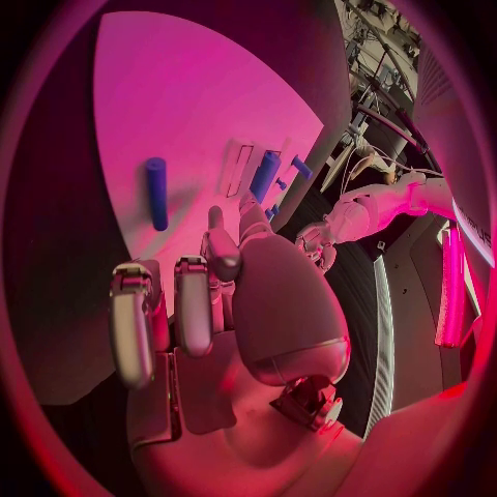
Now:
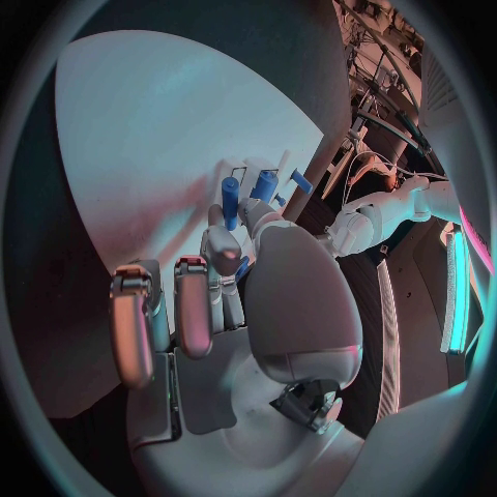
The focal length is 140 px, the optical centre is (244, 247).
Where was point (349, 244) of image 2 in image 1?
[345, 231]
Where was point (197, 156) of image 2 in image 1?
[212, 132]
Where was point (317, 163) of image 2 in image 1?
[317, 152]
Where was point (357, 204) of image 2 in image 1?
[355, 194]
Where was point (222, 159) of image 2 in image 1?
[231, 139]
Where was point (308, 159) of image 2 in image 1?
[308, 148]
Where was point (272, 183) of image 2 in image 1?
[275, 163]
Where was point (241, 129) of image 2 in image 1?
[250, 113]
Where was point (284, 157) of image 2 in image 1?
[286, 143]
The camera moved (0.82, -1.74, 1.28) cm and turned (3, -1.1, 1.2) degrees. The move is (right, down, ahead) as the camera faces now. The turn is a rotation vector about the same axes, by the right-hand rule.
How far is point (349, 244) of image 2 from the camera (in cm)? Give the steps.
Same point in image 1: (345, 231)
Lens distortion: too large to triangulate
Depth ~ 28.1 cm
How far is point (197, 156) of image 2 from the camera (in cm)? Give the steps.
Same point in image 1: (212, 132)
Lens distortion: too large to triangulate
Depth ~ 9.2 cm
